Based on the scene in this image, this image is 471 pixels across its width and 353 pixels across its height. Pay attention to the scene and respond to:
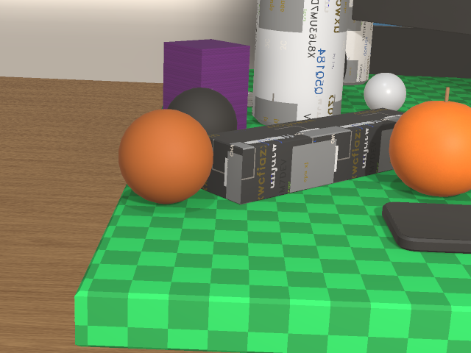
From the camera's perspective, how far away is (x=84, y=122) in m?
3.929

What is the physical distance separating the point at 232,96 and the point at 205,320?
1.142ft

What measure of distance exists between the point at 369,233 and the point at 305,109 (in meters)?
0.268

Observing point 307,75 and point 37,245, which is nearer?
point 307,75

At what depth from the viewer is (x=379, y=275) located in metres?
0.426

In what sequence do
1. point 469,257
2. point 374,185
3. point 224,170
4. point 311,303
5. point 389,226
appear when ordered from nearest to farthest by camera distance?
1. point 311,303
2. point 469,257
3. point 389,226
4. point 224,170
5. point 374,185

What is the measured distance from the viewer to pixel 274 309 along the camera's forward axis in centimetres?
39.2

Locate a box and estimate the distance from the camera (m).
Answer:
(299,154), 0.555 m

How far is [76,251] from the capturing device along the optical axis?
233.1 cm

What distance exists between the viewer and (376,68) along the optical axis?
350.1 cm

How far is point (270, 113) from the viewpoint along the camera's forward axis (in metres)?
0.748

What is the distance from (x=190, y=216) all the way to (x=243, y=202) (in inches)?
1.72

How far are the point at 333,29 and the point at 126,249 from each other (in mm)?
360

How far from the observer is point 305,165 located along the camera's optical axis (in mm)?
561

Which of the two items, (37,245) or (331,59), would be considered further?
(37,245)

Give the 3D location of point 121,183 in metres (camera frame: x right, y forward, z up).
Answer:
(-0.422, 2.986, -0.026)

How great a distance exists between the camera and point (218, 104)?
60.6cm

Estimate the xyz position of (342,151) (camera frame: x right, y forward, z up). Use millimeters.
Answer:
(77, 584, 18)
